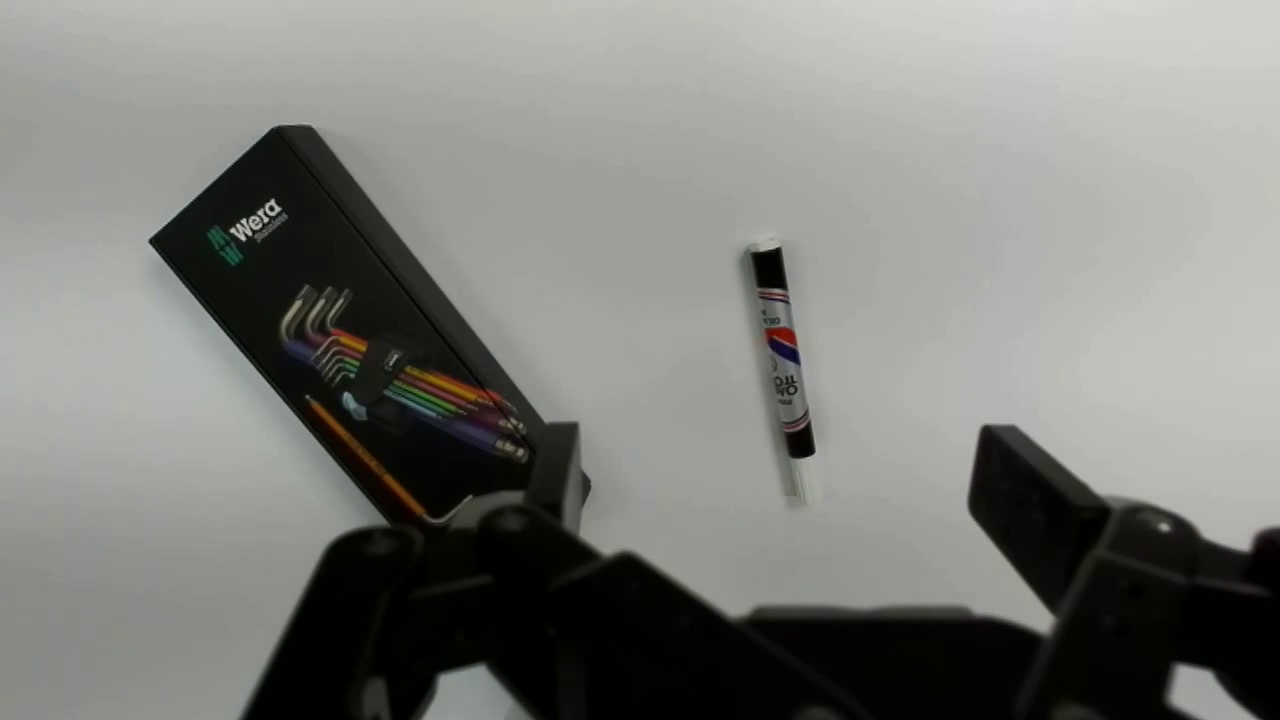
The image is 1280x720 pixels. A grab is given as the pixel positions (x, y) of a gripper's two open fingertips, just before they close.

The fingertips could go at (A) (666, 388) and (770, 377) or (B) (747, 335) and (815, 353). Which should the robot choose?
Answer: B

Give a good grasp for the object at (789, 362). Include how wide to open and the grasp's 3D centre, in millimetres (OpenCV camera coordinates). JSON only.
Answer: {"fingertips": [[748, 367], [818, 352]], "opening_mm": 37, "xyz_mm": [74, -2, 393]}

